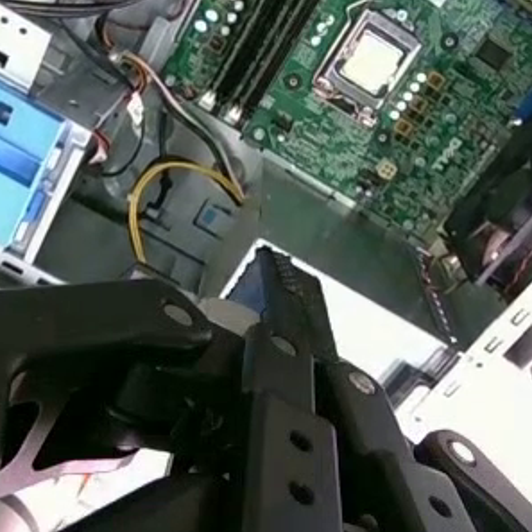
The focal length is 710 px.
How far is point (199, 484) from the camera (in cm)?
8.9
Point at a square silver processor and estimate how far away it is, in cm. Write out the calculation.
Pixel: (373, 56)
Endpoints: (335, 44), (396, 84)
Size in pixels = sqrt((396 - 335)**2 + (84 - 44)**2) = 73 px
Real size ~ 4.9 cm
Depth = focal length * real size / size in pixels = 710 * 4.9 / 73 = 47.7 cm
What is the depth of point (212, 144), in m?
0.508
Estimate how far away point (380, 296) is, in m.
0.428
